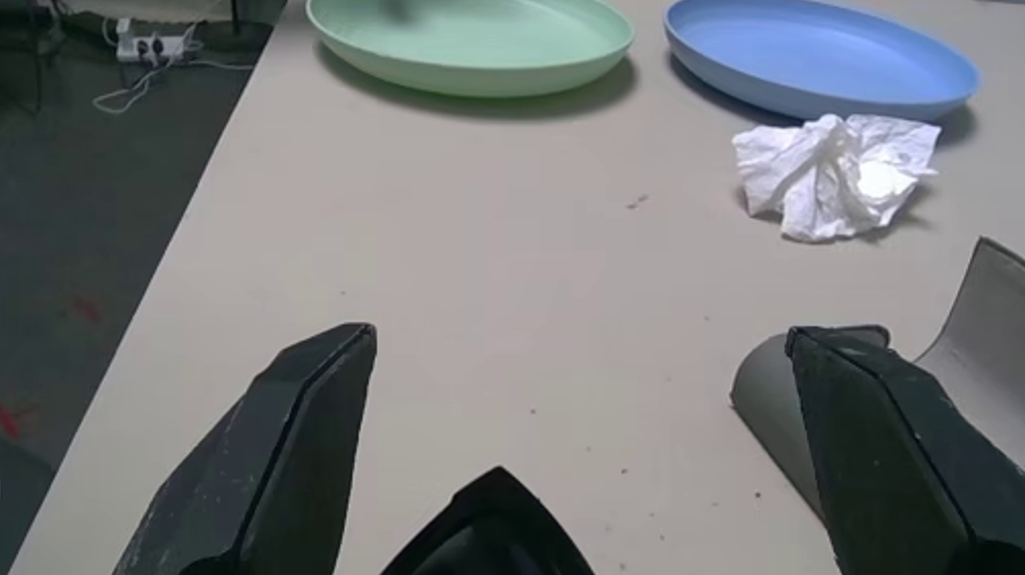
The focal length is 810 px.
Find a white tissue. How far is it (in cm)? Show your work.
Position in the image: (840, 176)
Edge pixels: (832, 116), (853, 234)
Size in pixels = √((853 − 832)² + (234 − 116)²) = 120 px
Physical size ≈ 5.4 cm
Depth = focal length × physical size / size in pixels = 810 × 5.4 / 120 = 36.5 cm
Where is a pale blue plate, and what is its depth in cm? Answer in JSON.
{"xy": [795, 58], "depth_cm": 53.0}
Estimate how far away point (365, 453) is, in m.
0.220
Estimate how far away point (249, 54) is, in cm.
226.8
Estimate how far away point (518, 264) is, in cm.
30.3
